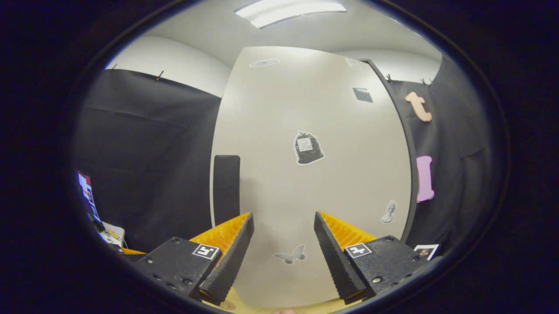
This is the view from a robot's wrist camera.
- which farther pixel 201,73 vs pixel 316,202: pixel 201,73
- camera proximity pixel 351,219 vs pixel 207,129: pixel 351,219
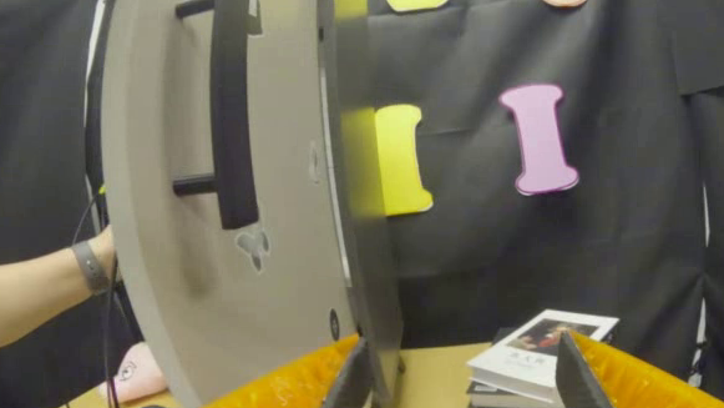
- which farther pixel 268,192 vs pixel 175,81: pixel 268,192
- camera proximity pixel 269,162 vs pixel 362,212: pixel 269,162
